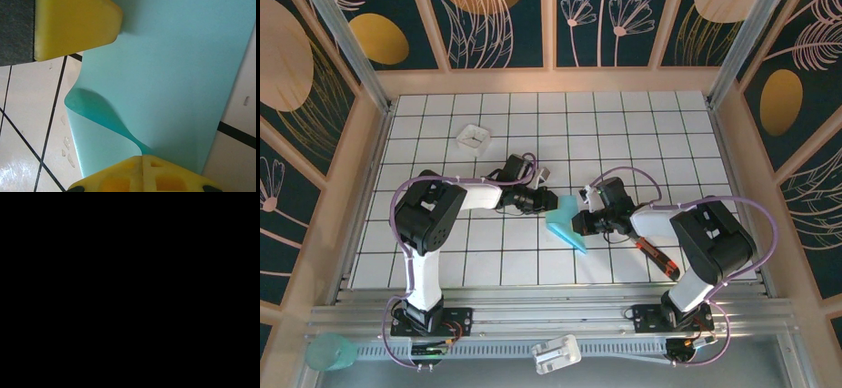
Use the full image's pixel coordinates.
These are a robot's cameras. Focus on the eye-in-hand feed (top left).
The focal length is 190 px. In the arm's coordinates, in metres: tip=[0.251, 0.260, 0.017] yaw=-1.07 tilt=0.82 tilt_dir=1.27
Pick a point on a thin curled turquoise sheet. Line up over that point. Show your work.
Thin curled turquoise sheet: at (176, 64)
Spot straight below the gripper: (150, 162)
Gap right in the picture ≈ 0.018 m
Gap up in the picture ≈ 0.048 m
Picture right, in the arm's axes = (cos(yaw), sin(yaw)) = (cos(-1.07), sin(-1.07)) = (0.480, -0.877)
Picture up, in the arm's axes = (-sin(yaw), cos(yaw)) = (0.877, 0.480)
Move = gap right × picture right + gap up × picture up = 0.018 × (0.480, -0.877) + 0.048 × (0.877, 0.480) = (0.051, 0.007) m
New position = tip + move = (0.251, 0.260) + (0.051, 0.007) = (0.302, 0.267) m
Length of the move = √(0.051² + 0.007²) = 0.051 m
Lined up already (within 0.02 m)? 0.051 ≥ 0.02, so no
